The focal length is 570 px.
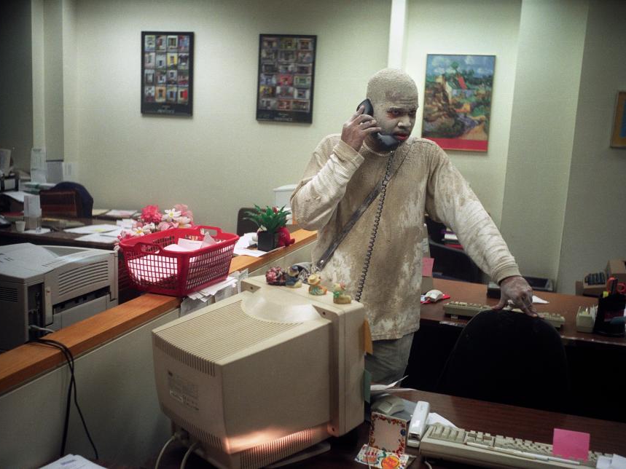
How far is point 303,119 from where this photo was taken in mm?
4945

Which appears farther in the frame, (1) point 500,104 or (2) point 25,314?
(1) point 500,104

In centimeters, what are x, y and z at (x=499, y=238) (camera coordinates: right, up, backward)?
(54, -1, -162)

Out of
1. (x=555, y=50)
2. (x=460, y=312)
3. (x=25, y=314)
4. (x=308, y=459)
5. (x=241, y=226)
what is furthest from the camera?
(x=241, y=226)

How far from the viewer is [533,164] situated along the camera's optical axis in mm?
4192

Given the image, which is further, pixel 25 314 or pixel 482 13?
pixel 482 13

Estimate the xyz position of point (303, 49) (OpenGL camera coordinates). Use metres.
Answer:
(-0.08, 1.58, -4.86)

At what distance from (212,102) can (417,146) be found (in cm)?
377

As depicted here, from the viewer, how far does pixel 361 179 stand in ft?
5.68

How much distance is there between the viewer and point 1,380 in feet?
3.66

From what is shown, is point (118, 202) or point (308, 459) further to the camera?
point (118, 202)

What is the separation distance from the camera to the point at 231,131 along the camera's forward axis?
5180mm

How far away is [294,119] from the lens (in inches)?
196

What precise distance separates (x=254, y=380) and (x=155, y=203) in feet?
15.4

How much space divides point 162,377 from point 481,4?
4184 mm

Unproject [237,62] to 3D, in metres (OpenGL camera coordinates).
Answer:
(-0.67, 1.53, -5.06)

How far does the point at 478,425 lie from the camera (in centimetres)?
145

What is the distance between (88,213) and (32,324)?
3.36 metres

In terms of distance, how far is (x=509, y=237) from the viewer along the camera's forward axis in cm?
434

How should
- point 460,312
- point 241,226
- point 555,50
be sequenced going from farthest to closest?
1. point 241,226
2. point 555,50
3. point 460,312

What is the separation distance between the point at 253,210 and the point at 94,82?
2131 millimetres

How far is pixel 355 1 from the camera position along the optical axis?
4723 millimetres

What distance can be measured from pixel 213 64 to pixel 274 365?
4.48 meters
